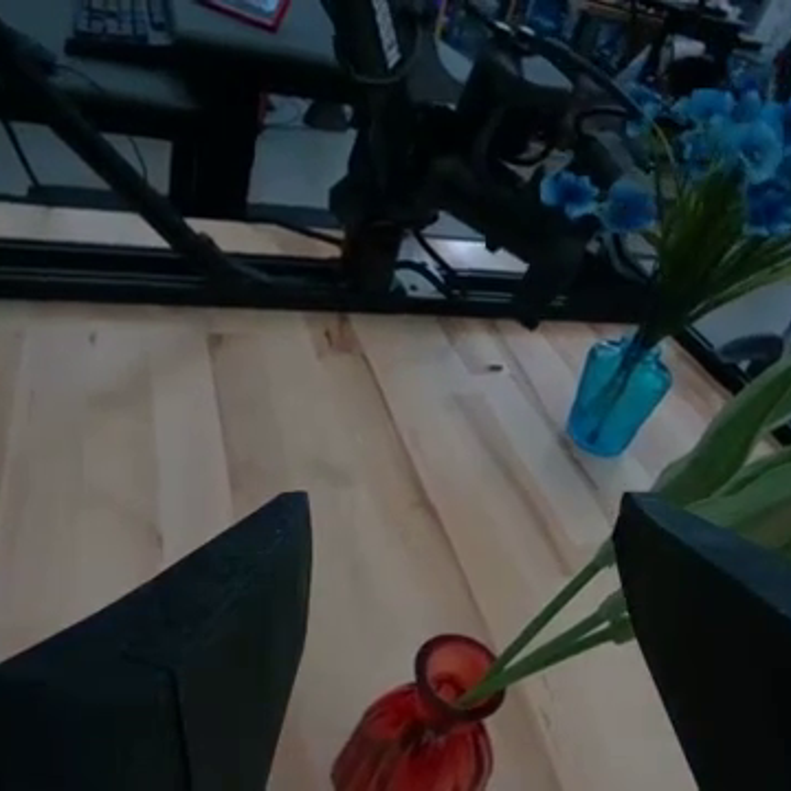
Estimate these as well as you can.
**Question:** sideways offset the blue blossom @ (x=565, y=187) vs gripper
Use inches.
**Answer:** Roughly 3.9 inches right.

**Question:** Measured only along the gripper's pointing direction, how far away from the fingertips is the red vase? Use inches.
**Answer:** 4.9 inches ahead.

**Question:** How far away does the blue blossom @ (x=565, y=187) sit from the point where this was shot? Use inches.
**Answer:** The camera is 19.1 inches from the blue blossom @ (x=565, y=187).

